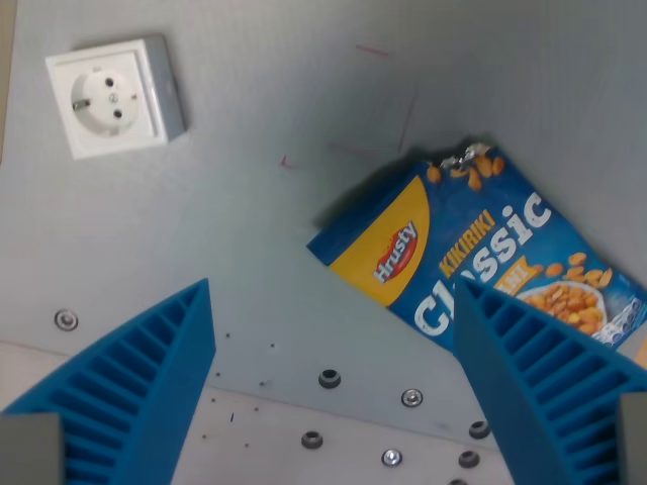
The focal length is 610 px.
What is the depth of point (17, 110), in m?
0.416
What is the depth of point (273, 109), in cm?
42.0
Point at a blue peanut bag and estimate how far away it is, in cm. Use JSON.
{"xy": [468, 217], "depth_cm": 41.4}
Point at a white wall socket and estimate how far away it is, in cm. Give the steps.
Location: (115, 93)
Opposite edges: (60, 110), (175, 86)
Apparent span = √((175 - 60)² + (110 - 86)²) = 117 px
True span ≈ 7.2 cm
Depth = focal length × true span / apparent span = 610 × 7.2 / 117 = 37.5 cm
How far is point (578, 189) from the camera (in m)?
0.444
